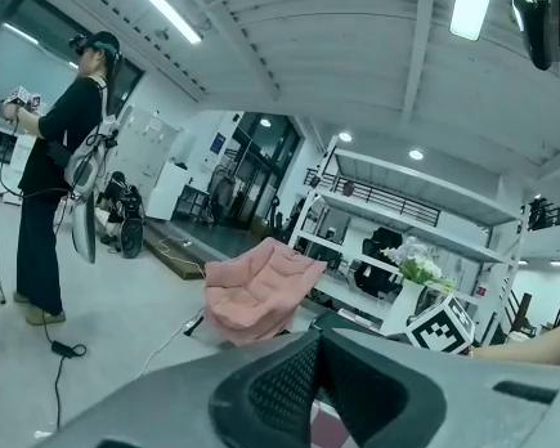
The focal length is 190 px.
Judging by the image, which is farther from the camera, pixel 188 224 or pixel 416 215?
pixel 416 215

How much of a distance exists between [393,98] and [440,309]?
265.1 centimetres

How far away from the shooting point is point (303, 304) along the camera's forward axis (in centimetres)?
224.7

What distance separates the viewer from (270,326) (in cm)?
112.1

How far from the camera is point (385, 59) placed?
1460 millimetres

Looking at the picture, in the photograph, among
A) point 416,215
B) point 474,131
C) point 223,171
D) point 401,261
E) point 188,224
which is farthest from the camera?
point 416,215

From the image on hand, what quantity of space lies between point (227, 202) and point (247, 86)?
309.8cm

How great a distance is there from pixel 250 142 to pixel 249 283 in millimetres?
5350

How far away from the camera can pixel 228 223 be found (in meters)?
6.224

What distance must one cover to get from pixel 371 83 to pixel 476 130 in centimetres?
141.7

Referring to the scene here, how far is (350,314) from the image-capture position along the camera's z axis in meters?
0.743

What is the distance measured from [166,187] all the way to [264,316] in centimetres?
335.5

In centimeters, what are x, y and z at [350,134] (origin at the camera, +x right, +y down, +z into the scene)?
(257.4, -344.0, 670.1)

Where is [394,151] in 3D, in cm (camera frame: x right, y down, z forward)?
(388.5, -261.4, 582.5)

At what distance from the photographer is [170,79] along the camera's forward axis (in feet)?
10.156

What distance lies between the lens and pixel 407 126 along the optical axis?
201.9 centimetres

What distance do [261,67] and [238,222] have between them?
4.885m

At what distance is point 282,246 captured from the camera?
175.1 centimetres

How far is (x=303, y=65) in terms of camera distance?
6.833ft

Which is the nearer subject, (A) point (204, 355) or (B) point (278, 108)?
(A) point (204, 355)

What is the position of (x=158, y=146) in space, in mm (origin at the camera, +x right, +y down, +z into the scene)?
(-2105, -1333, 3087)

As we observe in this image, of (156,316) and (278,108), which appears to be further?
(278,108)

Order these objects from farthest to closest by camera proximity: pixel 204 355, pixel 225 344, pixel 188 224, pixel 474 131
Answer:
pixel 188 224
pixel 474 131
pixel 225 344
pixel 204 355
